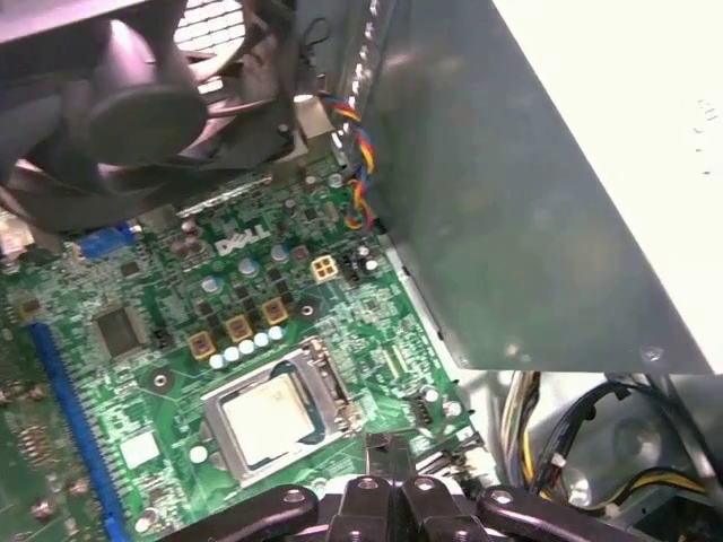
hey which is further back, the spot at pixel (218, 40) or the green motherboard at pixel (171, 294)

That's the green motherboard at pixel (171, 294).

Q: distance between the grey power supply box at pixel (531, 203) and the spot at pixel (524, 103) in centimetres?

Roughly 2.7 cm in a straight line.

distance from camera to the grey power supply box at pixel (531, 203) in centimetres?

Close to 12.3 cm.

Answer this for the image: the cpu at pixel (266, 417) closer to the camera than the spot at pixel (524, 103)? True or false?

False

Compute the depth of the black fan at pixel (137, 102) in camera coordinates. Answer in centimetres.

The camera is 11.6 cm from the black fan at pixel (137, 102).

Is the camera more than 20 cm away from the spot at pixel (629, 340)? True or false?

False

